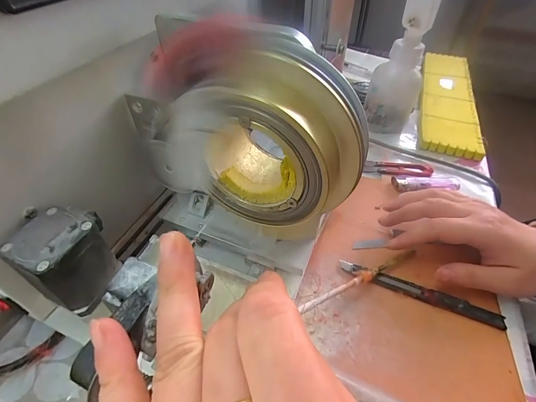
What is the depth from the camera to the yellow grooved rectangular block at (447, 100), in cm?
52.1
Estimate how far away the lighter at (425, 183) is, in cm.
36.6
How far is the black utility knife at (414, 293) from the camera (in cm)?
27.0
